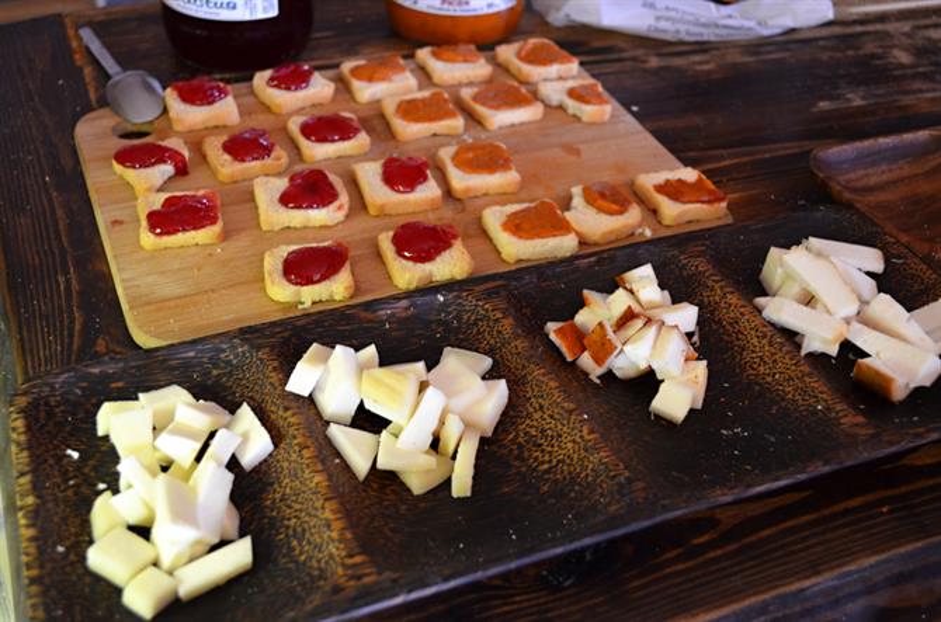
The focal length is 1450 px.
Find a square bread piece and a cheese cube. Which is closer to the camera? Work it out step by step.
Square bread piece: pixel (676, 207), depth ≈ 90.6 cm
Cheese cube: pixel (339, 386), depth ≈ 73.5 cm
Depths: 73.5 < 90.6
Closer: cheese cube
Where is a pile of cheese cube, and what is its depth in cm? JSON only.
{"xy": [406, 410], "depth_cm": 72.7}
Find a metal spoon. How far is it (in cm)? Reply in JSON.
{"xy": [127, 84], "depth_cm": 97.9}
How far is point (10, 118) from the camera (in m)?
0.98
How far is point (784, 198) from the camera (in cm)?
96.0
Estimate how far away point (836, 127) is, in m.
1.05
